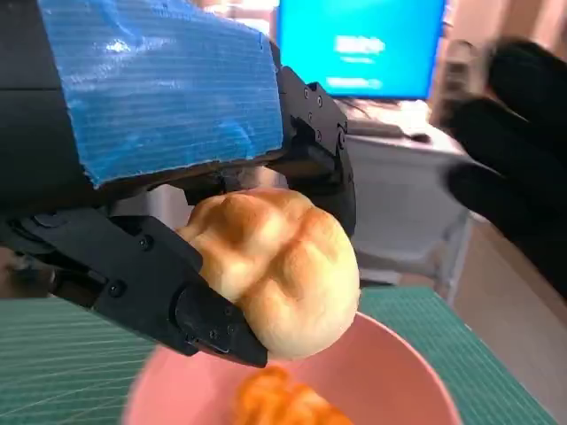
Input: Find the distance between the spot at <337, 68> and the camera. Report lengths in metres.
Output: 1.005 m
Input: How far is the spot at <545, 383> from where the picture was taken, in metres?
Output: 1.273 m
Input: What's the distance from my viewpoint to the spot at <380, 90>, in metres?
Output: 1.040 m
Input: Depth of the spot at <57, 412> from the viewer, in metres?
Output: 0.289 m
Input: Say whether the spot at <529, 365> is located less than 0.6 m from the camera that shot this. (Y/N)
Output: N
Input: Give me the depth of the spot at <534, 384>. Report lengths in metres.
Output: 1.266 m
